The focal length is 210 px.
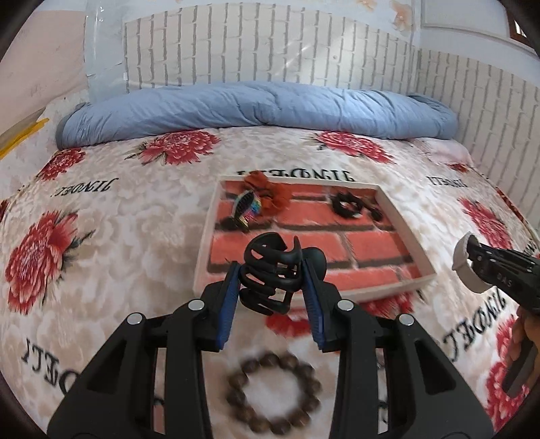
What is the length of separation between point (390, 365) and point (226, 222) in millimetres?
300

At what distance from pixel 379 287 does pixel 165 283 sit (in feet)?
0.867

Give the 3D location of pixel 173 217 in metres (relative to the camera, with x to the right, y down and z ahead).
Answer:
(-0.162, 0.004, 0.327)

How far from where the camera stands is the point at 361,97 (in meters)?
0.776

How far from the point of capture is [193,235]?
301 mm

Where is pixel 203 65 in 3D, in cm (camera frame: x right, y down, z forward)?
(-35.4, -79.4, 85.3)

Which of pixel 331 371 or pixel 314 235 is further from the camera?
pixel 314 235

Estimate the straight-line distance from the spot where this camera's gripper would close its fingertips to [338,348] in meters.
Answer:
0.075

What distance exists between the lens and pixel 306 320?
217 mm

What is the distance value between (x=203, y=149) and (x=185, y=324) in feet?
1.867

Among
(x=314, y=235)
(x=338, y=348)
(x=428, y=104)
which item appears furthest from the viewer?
(x=428, y=104)

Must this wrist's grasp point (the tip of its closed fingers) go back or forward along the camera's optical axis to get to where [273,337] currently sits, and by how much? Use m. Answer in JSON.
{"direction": "forward", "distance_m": 0.069}

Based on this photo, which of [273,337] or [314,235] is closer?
[273,337]

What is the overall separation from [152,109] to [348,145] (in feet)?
2.353

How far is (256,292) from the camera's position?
0.110m

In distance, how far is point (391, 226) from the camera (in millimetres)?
351

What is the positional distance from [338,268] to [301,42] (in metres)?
1.155

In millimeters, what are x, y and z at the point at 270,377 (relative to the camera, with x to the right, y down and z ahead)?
(0, 164, 164)

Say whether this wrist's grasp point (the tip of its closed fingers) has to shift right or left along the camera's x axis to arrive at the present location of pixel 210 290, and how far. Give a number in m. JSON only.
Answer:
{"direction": "left", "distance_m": 0.026}

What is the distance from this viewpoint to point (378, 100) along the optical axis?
29.85 inches

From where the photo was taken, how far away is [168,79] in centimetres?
85.9

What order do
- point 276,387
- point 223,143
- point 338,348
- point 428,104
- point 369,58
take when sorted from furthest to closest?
point 369,58 → point 428,104 → point 223,143 → point 276,387 → point 338,348

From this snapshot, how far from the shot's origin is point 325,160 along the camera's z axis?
527mm

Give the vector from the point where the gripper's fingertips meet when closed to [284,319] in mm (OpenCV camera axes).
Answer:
(17, 84, 87)

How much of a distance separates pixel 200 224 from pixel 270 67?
3.318 feet

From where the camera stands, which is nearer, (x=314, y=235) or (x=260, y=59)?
(x=314, y=235)

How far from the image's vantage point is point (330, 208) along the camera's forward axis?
0.376 meters
